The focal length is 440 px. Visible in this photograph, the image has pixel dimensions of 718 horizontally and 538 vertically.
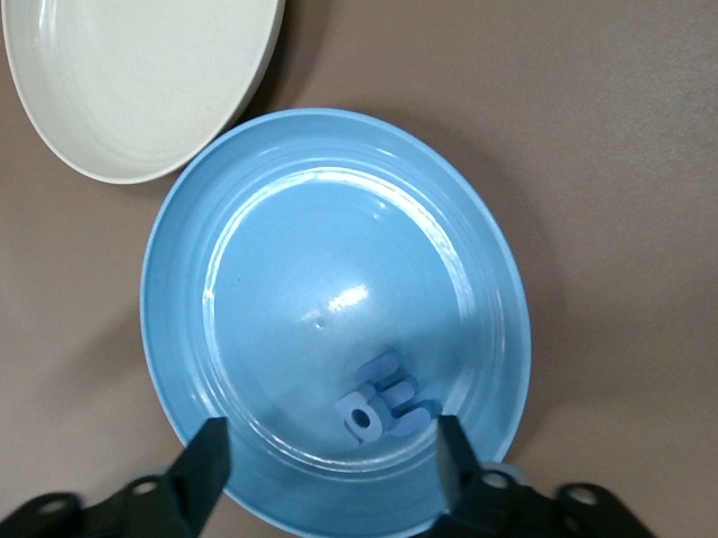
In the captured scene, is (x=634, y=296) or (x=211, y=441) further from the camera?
(x=634, y=296)

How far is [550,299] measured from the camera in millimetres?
178

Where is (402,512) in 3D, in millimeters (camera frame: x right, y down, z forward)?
(18, 109, 194)

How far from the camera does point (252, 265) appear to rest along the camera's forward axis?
23.2 cm

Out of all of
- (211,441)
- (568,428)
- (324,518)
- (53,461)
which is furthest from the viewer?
(53,461)

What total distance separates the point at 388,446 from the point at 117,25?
283 millimetres

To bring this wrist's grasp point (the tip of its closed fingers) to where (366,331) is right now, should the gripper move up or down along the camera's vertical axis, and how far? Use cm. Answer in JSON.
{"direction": "up", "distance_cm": 3.1}

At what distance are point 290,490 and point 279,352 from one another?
70mm

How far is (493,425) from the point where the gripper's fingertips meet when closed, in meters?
0.066

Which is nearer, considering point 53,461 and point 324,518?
point 324,518

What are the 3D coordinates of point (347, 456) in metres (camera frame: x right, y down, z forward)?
(-0.007, 0.094, 0.218)

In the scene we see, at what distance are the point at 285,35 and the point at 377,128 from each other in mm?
84

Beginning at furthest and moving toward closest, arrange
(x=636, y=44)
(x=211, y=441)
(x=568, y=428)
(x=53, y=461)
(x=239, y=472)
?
1. (x=53, y=461)
2. (x=239, y=472)
3. (x=568, y=428)
4. (x=636, y=44)
5. (x=211, y=441)

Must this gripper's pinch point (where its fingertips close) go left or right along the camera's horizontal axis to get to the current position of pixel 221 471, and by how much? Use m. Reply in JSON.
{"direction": "left", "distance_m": 0.036}

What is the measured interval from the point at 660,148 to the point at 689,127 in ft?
0.035

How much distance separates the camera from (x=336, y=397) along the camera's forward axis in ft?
0.720

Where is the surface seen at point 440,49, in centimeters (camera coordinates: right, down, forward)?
(3.4, -9.5, 18.6)

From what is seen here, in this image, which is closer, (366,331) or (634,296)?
(634,296)

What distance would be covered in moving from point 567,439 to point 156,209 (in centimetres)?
24.9

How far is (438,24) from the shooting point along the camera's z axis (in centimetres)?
18.5

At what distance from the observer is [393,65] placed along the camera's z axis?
194mm

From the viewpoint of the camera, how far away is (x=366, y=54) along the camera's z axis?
199mm

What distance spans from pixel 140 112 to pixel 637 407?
292mm

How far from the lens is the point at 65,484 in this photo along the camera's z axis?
1.062 feet

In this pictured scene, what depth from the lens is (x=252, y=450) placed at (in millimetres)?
234

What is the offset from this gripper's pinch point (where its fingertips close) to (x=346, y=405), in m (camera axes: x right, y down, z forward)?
(0.004, 0.003, 0.037)

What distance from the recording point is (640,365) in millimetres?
168
